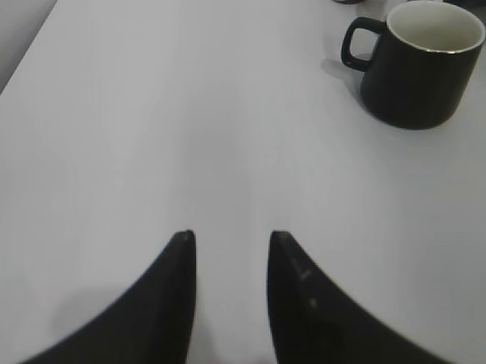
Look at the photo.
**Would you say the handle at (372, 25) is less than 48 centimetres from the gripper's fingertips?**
Yes.

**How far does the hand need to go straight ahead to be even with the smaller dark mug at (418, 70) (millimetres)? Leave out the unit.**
244

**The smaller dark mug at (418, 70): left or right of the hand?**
right

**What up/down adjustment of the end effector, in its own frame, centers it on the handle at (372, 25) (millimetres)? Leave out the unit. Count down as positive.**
-49

